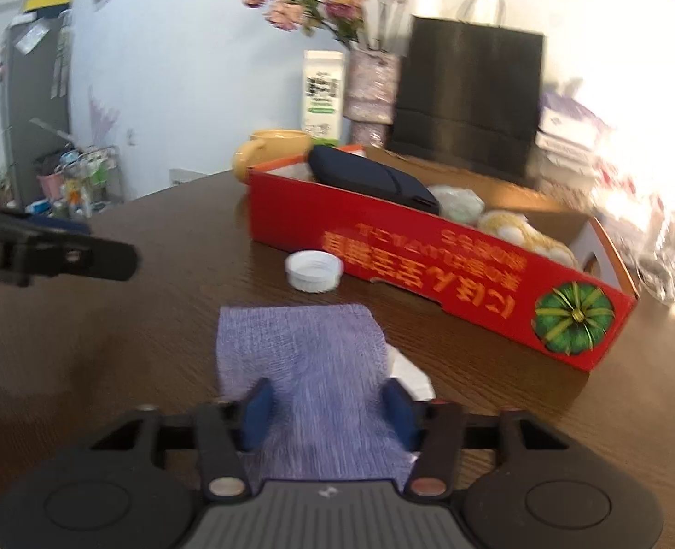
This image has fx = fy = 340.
1. Depth estimate for point (47, 281), please. (Unit: millimeters) Answer in JSON.
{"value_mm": 245}
2. In this picture, how far from the camera is point (250, 404)? (Unit: millimeters) Answer in JSON.
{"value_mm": 93}
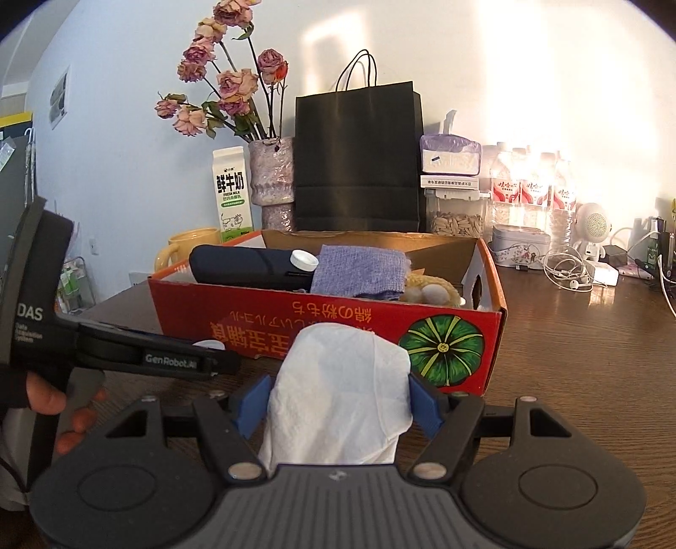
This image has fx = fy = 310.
3. Depth estimate for point (328, 279), please. (Unit: millimeters) Answer in JSON.
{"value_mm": 314}
4. In this picture, how far from the camera is point (497, 120)? (Unit: millimeters) Answer in JSON.
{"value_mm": 501}
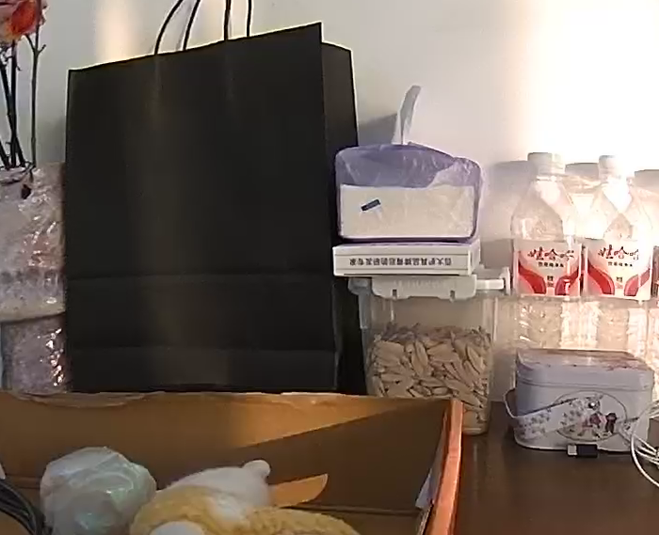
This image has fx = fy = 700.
5. Depth estimate for point (548, 322), please. (Unit: millimeters) Answer in JSON.
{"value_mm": 578}
6. In this picture, how far from the camera is point (594, 374)? (Unit: millimeters) Answer in JSON.
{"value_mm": 488}
